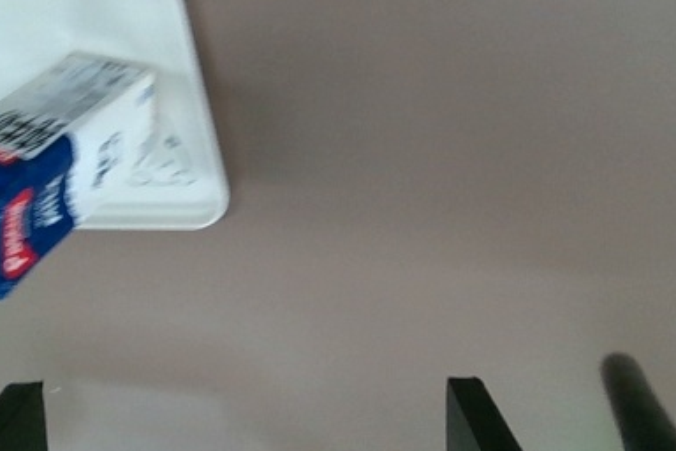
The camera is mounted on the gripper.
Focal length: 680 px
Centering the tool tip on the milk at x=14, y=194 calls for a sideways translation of 13.8 centimeters left.
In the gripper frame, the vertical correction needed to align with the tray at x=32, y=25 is 10.7 centimeters up.
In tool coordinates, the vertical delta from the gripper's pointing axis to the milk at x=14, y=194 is 0.7 centimeters up.
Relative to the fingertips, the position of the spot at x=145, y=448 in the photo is lower.
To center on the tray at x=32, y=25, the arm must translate left.
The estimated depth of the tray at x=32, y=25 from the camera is 51.5 centimeters.
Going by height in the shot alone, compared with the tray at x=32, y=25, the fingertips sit lower.
